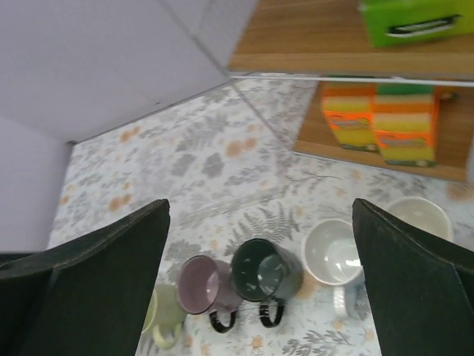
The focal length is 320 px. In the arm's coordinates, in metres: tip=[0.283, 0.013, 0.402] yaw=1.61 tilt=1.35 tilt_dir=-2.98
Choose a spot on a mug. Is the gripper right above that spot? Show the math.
Mug: at (267, 271)
Spot straight below the gripper: (388, 282)
Offset right in the picture: about -0.190 m
Offset up in the picture: about 0.024 m
Picture right, in the arm's axes = (cos(yaw), sin(yaw)) = (cos(1.61), sin(1.61)) = (-0.039, 0.999)
Picture up, in the arm's axes = (-sin(yaw), cos(yaw)) = (-0.999, -0.039)
Move = offset right * picture right + offset up * picture up = -0.190 * (-0.039, 0.999) + 0.024 * (-0.999, -0.039) = (-0.017, -0.191) m
Target = tip + move = (0.283, 0.013) + (-0.017, -0.191) = (0.266, -0.178) m
Length of the move = sqrt((-0.017)^2 + (-0.191)^2) = 0.192 m
Lined up (within 0.02 m)? 0.192 >= 0.02, so no
